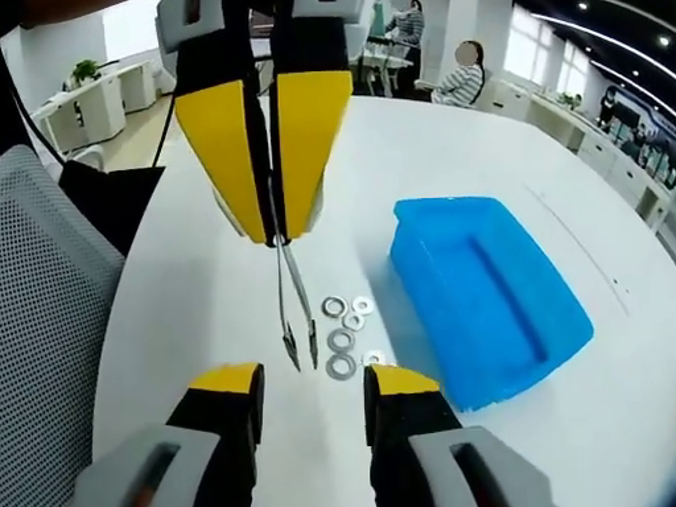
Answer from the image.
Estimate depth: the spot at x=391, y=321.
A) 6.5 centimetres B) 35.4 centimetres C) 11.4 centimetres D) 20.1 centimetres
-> D
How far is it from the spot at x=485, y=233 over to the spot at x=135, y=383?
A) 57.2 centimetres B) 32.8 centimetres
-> B
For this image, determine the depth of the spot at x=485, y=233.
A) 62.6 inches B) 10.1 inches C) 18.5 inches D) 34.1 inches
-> B
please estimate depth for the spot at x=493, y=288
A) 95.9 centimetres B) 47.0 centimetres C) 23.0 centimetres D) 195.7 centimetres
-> C
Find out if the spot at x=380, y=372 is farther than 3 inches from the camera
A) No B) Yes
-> B
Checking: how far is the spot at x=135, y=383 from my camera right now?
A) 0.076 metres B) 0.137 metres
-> B
